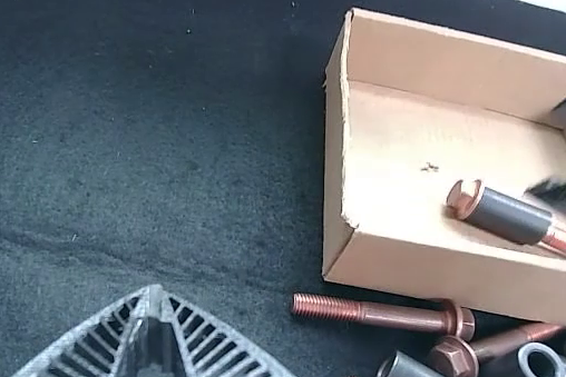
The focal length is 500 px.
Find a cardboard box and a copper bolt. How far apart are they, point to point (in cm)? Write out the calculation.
Cardboard box: at (432, 106), depth: about 30.5 cm
Copper bolt: at (455, 320), depth: about 20.5 cm
Difference across the image: about 11.7 cm
Depth difference = 30.5 - 20.5 = 10.0 cm
Total distance = sqrt(difference across the image^2 + depth difference^2) = sqrt(11.7^2 + 10.0^2) = 15.4 cm
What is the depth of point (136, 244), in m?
0.23
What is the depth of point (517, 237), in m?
0.24
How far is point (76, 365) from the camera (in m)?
0.10
